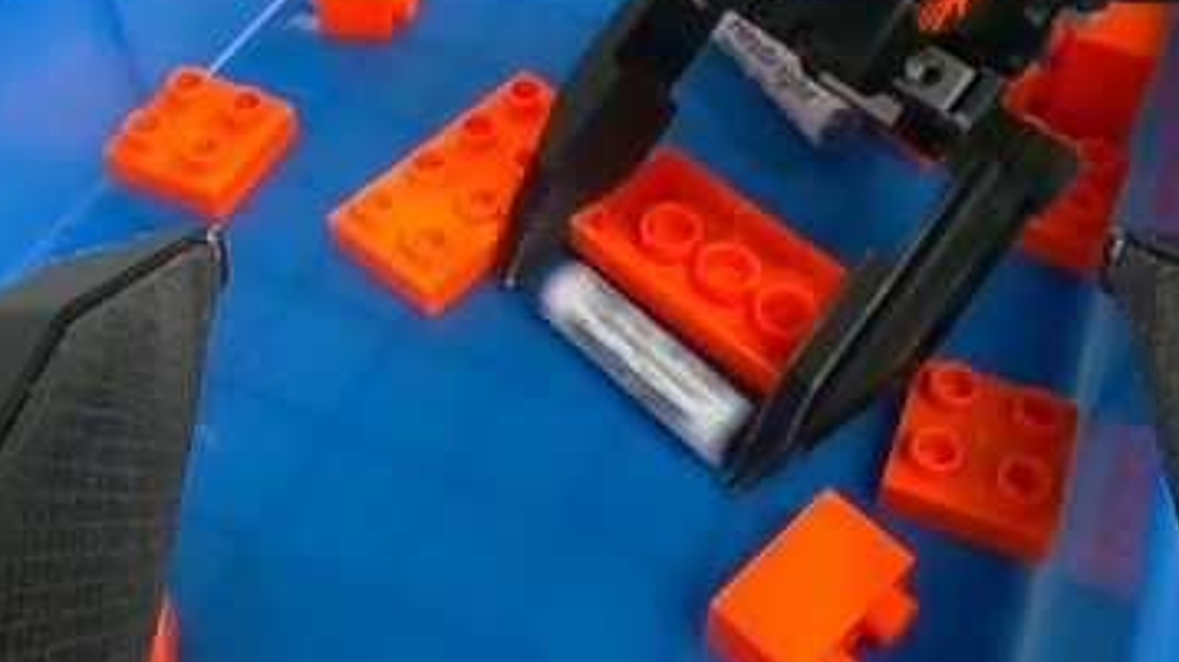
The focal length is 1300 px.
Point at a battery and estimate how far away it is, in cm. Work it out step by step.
Position in the image: (686, 393)
Edge pixels: (548, 277), (733, 436)
Apparent size = sqrt((733 - 548)**2 + (436 - 277)**2) = 244 px
Real size ~ 4.7 cm
Distance from the camera = focal length * real size / apparent size = 1300 * 4.7 / 244 = 25.0 cm
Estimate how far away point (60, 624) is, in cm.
7.1
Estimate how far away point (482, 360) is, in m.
0.249
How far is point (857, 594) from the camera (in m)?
0.202
